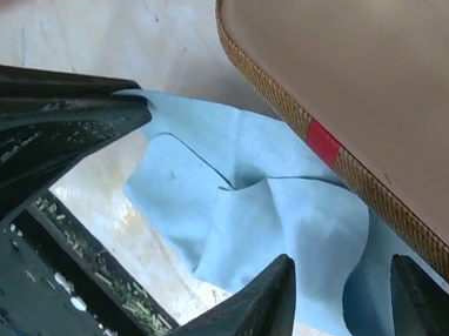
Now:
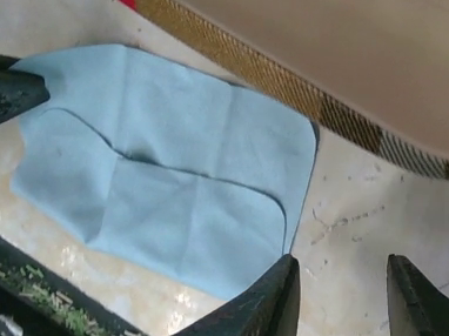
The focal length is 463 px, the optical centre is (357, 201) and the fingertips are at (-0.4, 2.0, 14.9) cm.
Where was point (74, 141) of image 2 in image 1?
[188, 171]
